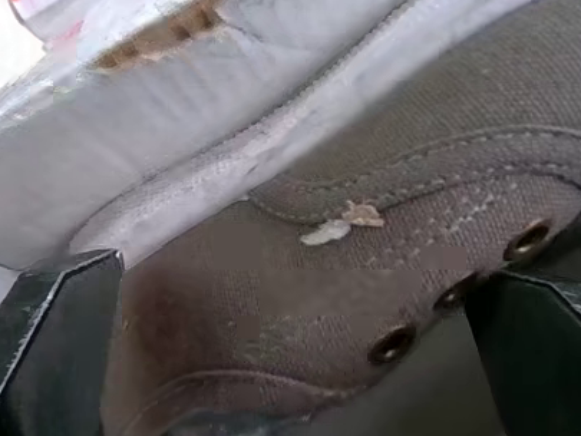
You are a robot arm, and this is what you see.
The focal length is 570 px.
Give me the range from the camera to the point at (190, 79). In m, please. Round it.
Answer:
0.09 metres
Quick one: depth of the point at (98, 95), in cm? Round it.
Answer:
8 centimetres
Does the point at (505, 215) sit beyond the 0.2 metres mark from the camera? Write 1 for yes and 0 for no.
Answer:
0
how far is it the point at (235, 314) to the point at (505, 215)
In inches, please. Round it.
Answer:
2 inches
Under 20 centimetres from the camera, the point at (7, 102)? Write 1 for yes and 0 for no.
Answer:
1
